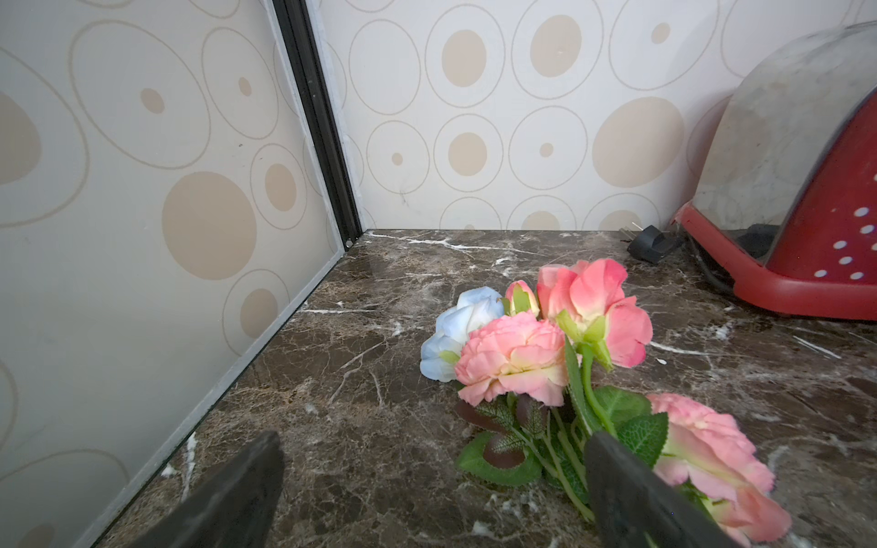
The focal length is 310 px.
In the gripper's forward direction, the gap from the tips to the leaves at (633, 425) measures 5.0 cm.
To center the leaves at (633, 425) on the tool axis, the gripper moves 10.7 cm to the right and 5.4 cm down.
